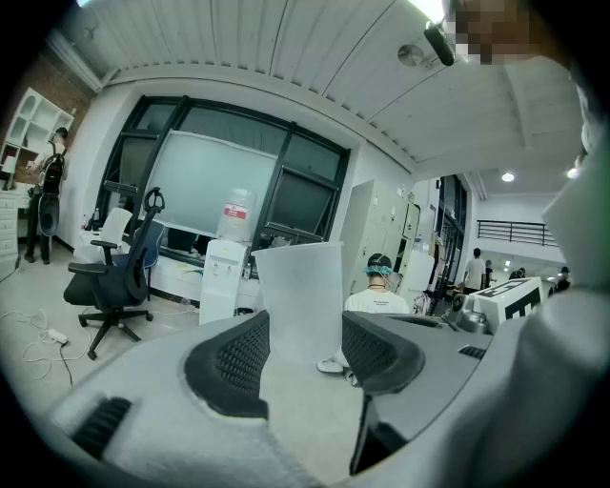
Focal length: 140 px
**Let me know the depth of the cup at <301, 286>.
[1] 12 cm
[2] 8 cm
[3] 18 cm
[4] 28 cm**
2

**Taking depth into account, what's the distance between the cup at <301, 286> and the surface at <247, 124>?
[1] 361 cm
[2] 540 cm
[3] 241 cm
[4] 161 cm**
3

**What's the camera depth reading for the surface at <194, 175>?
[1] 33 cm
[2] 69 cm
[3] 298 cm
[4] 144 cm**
4

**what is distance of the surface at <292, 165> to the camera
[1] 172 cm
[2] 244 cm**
1

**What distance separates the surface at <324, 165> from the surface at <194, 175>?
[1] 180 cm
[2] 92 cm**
1

